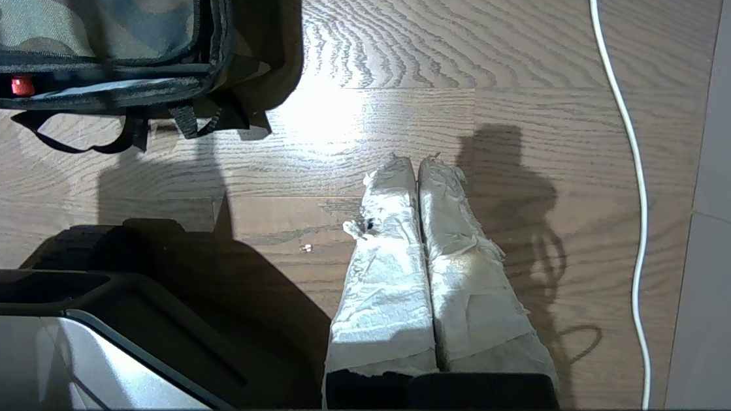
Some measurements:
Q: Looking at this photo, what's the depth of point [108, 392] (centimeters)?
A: 31.1 cm
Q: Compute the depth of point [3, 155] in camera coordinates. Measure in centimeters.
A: 54.7 cm
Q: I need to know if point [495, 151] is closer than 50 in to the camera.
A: Yes
